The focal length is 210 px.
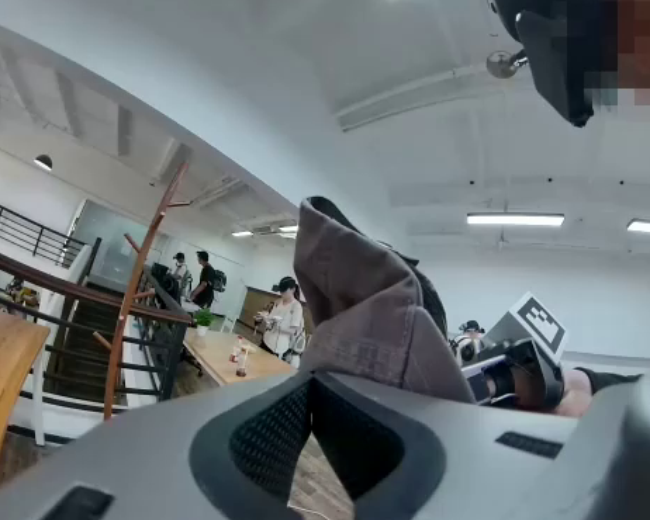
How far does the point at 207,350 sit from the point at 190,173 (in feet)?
15.465

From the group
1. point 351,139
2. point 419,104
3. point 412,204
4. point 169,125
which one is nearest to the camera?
point 169,125

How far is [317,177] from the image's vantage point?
2145mm

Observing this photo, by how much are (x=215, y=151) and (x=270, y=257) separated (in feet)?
14.382

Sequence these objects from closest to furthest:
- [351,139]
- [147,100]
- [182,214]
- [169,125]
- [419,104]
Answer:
1. [147,100]
2. [169,125]
3. [419,104]
4. [351,139]
5. [182,214]

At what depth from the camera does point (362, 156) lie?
272.3 cm

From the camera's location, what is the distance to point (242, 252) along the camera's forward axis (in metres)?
6.314

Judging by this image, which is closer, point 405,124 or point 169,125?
point 169,125

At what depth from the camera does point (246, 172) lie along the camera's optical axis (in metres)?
1.570

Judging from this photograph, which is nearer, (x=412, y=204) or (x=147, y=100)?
(x=147, y=100)

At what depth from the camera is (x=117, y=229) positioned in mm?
4572

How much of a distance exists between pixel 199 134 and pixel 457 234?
4043 mm

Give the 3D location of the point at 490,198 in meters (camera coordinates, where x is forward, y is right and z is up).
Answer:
(2.758, 2.515, 0.941)

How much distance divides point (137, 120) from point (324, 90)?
3839 millimetres

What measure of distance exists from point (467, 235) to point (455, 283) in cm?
91.0

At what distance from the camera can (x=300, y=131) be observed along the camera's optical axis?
1.935 metres

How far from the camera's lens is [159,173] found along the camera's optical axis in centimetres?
434.3

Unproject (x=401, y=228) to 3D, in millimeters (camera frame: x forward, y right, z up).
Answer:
(3837, 1423, 591)

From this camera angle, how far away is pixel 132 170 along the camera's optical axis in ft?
14.366

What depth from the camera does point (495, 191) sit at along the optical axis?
259.7 centimetres

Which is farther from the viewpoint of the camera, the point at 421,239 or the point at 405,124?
the point at 421,239

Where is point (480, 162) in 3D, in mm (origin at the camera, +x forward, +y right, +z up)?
(2294, 2003, 1264)

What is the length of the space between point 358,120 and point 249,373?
2735 millimetres
